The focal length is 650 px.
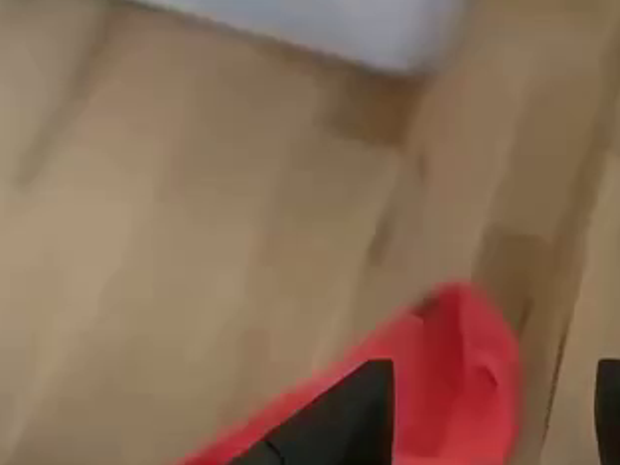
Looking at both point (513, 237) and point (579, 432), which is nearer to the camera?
point (579, 432)

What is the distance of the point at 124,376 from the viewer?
0.246 meters

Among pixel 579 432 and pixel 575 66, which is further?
pixel 575 66

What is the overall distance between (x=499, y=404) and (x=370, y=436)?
148mm

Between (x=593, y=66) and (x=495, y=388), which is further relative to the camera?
(x=593, y=66)

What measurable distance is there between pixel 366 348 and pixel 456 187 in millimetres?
80

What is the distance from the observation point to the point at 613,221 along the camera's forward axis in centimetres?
25.7

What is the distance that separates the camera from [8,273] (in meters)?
0.266

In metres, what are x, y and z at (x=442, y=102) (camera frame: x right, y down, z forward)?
(0.059, -0.058, 0.286)

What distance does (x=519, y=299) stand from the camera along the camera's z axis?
0.246 meters

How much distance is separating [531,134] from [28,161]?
20.8 centimetres

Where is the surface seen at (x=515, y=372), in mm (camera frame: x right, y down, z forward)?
(78, 53, 234)

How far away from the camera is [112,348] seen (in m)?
0.251

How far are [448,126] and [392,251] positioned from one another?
0.065 m

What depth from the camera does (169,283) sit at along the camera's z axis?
260 mm

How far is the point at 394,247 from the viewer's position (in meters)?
0.259

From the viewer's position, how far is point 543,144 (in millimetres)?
274
